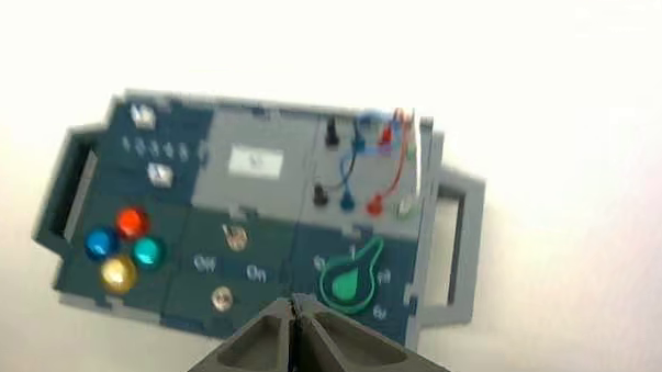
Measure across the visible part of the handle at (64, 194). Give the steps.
Real size ~ 12.2 cm
Edge pixels: (49, 249), (82, 131)
Size in pixels = sqrt((82 - 49)**2 + (249 - 131)**2) = 123 px
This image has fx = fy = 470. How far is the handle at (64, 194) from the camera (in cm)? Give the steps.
Depth = focal length * real size / size in pixels = 470 * 12.2 / 123 = 46.6 cm
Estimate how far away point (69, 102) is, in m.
0.587
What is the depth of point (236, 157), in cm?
43.0
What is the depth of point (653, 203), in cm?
43.9
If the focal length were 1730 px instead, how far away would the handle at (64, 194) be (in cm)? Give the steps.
Depth = focal length * real size / size in pixels = 1730 * 12.2 / 123 = 171.6 cm
